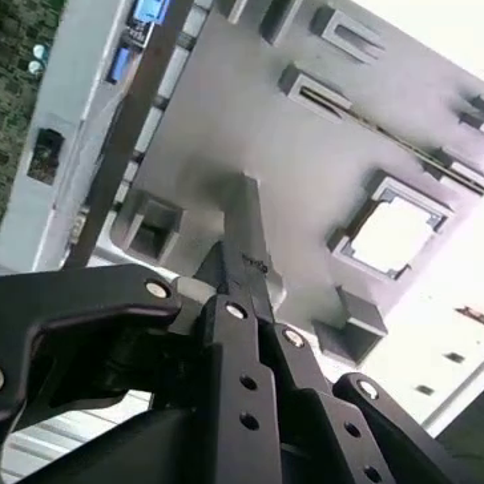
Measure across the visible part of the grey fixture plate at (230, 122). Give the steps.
Real size ≈ 21.3 cm
Edges: (176, 85), (441, 244)
Apparent size = sqrt((441 - 176)^2 + (244 - 85)^2) = 309 px
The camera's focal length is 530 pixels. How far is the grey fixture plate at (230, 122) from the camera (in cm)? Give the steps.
Depth = focal length * real size / apparent size = 530 * 21.3 / 309 = 36.5 cm
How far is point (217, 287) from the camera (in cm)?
14.6
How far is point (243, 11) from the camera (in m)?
0.30
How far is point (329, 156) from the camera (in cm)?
34.4
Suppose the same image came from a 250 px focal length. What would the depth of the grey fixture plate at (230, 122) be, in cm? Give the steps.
Depth = focal length * real size / apparent size = 250 * 21.3 / 309 = 17.2 cm
